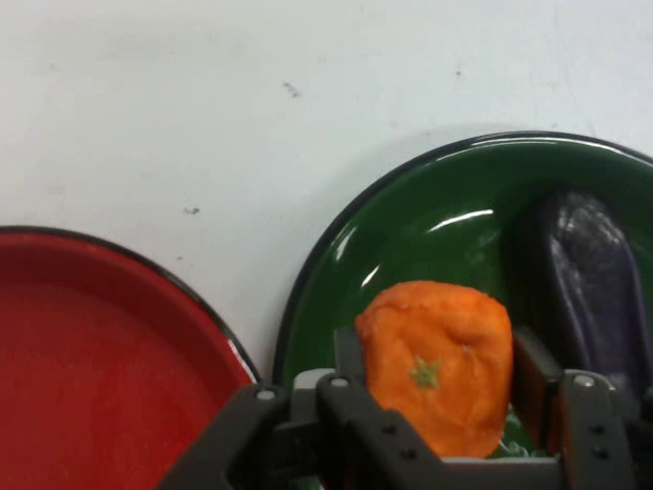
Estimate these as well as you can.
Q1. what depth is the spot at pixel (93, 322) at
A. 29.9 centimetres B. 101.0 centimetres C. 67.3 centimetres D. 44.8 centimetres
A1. A

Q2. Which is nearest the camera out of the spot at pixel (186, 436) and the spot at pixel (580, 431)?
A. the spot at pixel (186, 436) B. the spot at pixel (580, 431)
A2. B

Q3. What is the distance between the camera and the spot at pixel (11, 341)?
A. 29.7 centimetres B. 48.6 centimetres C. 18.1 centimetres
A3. A

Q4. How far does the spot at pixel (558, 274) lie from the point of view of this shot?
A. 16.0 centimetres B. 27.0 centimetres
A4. B

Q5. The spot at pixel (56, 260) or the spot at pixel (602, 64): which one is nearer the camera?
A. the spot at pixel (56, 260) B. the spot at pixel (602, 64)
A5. A

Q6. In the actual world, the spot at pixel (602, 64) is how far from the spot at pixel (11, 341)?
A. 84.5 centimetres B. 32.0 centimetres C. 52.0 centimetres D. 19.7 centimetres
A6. B

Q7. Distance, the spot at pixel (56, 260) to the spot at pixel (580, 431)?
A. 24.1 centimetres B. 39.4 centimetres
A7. A

